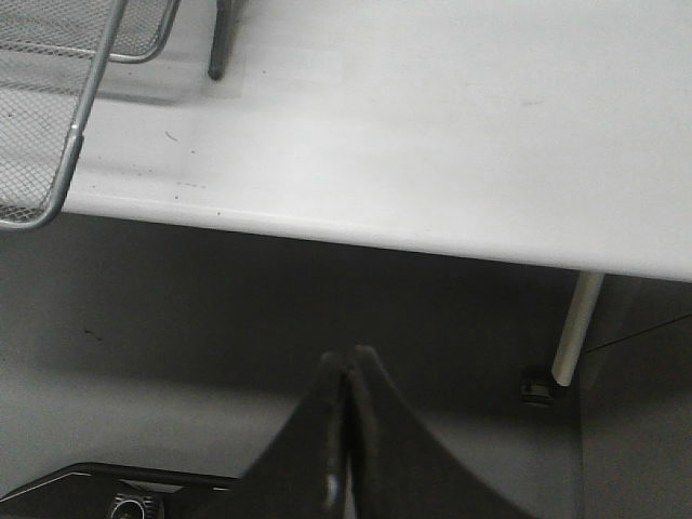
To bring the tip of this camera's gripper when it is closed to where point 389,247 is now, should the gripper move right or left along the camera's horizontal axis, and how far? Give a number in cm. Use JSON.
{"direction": "right", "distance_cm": 3.1}

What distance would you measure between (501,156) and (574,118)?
2.71 inches

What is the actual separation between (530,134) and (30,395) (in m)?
1.06

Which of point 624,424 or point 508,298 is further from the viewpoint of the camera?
point 508,298

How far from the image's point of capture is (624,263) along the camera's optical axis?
1.228 ft

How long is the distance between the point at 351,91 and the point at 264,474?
0.38m

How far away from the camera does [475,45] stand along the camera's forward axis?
17.00 inches

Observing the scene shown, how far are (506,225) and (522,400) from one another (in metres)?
0.78

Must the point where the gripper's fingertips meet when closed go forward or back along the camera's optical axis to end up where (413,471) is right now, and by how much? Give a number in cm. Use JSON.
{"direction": "back", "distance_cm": 4.8}

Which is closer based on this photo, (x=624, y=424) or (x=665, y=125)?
(x=665, y=125)

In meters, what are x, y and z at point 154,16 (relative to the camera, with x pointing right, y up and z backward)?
(-0.148, 0.181, -0.423)

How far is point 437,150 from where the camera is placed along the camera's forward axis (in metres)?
0.40

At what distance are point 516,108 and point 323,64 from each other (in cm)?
15.3

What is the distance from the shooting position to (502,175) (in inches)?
15.40

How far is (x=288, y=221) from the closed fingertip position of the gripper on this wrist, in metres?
0.27

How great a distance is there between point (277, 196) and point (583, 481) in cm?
87.5

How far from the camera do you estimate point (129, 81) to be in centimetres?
40.7

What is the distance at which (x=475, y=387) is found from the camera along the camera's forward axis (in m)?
1.06

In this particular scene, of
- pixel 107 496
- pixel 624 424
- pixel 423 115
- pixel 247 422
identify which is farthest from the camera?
pixel 247 422

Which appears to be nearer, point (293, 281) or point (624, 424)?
point (624, 424)

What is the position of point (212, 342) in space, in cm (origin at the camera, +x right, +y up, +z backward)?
(-26.5, -19.4, -108.6)

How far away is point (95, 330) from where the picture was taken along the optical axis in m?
1.09

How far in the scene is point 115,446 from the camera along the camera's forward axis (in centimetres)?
101.9

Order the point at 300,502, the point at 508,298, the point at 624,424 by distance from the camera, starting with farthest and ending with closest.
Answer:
the point at 508,298 > the point at 624,424 > the point at 300,502

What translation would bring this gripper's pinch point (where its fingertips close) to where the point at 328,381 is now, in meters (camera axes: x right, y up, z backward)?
(-0.006, 0.008, 0.020)

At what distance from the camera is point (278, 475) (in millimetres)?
69

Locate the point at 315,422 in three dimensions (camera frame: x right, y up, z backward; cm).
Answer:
(-0.4, -2.7, -8.3)
